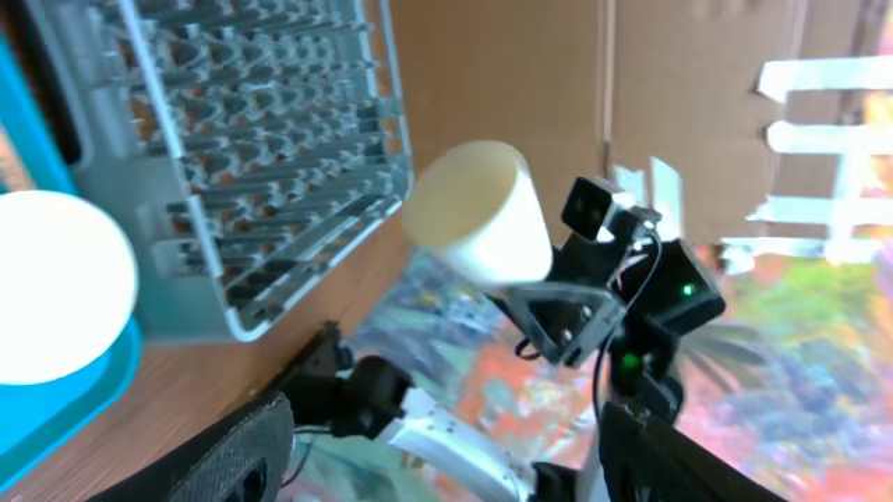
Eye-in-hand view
Horizontal alignment with the white cup at pixel x=491, y=253 requires moving which way, left or right?
Answer:
right
Give me the range from the camera to the white cup at pixel x=491, y=253. Report lengths in inches. Number only.
Answer:
10.0
